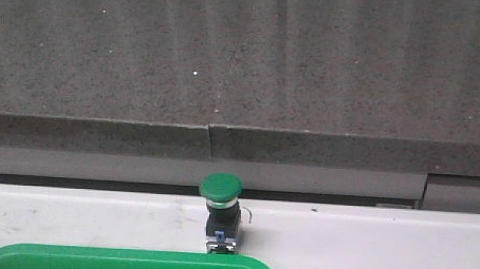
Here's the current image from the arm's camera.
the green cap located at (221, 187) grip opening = 3.7 cm
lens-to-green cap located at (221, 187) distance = 46.9 cm
